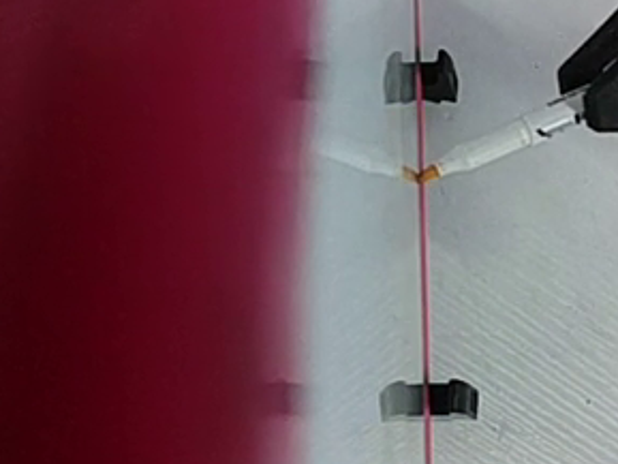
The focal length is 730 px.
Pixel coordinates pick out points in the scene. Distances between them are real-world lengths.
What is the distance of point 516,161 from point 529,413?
0.129 meters

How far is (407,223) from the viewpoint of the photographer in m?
0.329

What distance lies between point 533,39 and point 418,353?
0.206 m

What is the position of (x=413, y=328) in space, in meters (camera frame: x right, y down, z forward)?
(0.045, 0.042, 0.310)

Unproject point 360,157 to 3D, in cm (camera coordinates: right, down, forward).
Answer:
(2.4, -3.5, 33.5)

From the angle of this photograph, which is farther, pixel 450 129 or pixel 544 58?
pixel 544 58

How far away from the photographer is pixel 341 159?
332 mm

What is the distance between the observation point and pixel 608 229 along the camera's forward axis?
0.360 m

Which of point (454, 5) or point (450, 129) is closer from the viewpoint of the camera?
point (450, 129)

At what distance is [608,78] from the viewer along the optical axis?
19.6 centimetres

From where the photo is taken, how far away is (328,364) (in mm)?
294

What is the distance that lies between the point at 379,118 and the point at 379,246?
66mm

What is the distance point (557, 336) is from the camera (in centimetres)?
32.8

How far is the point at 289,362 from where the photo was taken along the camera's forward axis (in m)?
0.290

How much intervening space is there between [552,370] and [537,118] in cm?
16.0

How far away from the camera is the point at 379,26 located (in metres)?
0.368

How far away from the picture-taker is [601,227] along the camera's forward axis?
36.0cm

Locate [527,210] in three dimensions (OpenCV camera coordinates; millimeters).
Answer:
(108, -10, 351)

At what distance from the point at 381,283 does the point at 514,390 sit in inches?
3.03

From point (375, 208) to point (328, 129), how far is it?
0.043 m
